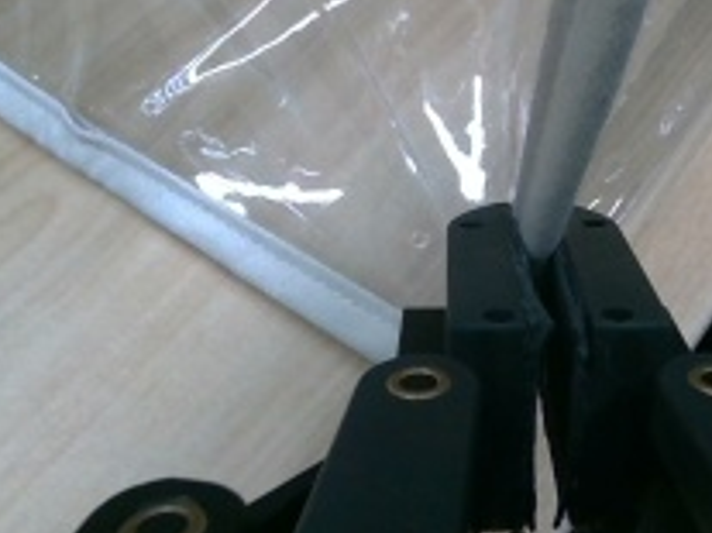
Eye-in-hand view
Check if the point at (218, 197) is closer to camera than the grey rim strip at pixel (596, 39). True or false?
false
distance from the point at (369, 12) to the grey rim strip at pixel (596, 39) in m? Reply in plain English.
Approximately 0.113 m.
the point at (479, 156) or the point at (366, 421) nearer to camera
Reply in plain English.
That would be the point at (366, 421).
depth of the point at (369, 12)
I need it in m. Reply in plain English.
That's 0.188 m.
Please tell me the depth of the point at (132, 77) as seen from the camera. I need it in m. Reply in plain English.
Estimated at 0.186 m.
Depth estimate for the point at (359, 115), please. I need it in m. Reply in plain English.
Roughly 0.176 m.
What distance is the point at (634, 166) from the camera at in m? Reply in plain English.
It's 0.163 m away.
